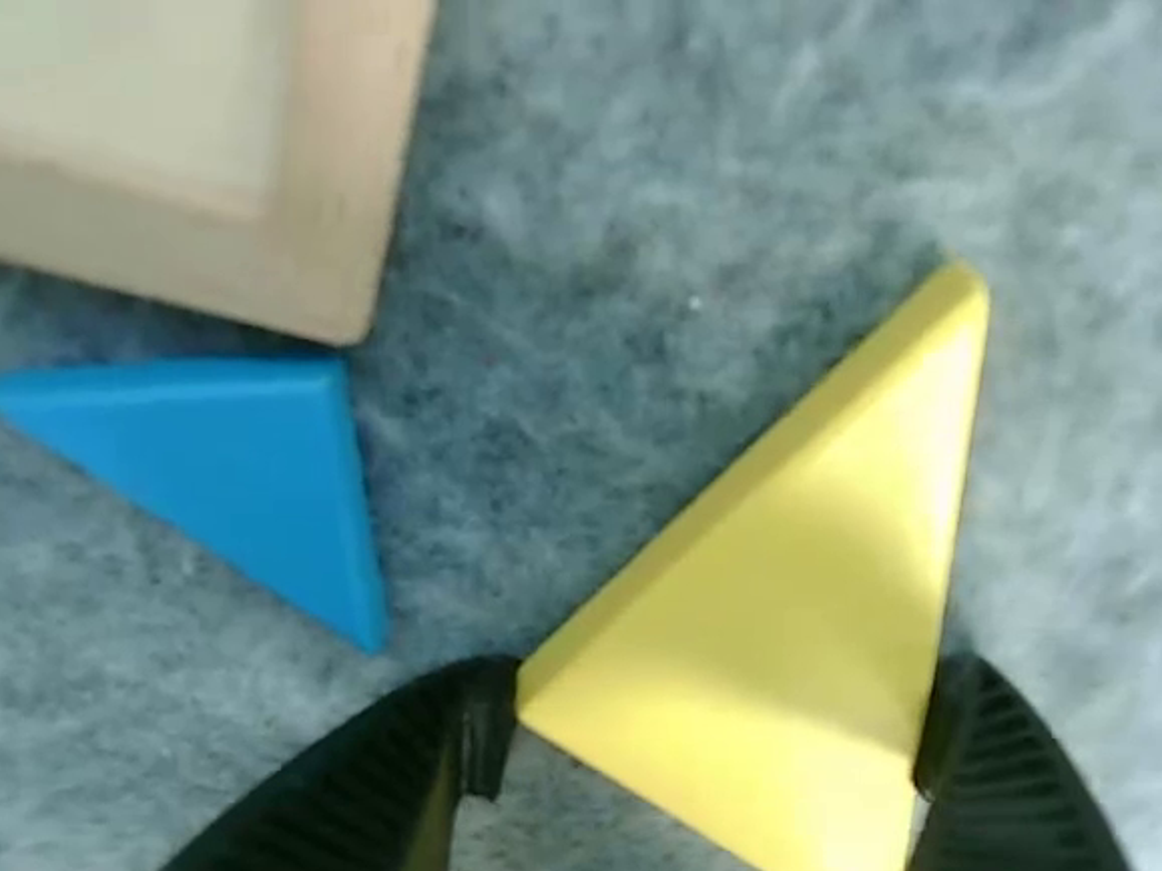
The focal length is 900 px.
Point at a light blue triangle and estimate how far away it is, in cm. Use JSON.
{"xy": [229, 450], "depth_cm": 8.9}
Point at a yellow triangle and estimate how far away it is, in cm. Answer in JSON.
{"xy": [779, 625], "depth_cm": 9.9}
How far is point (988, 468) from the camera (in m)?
0.10
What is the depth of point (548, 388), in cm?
9.4
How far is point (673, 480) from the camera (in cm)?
10.0
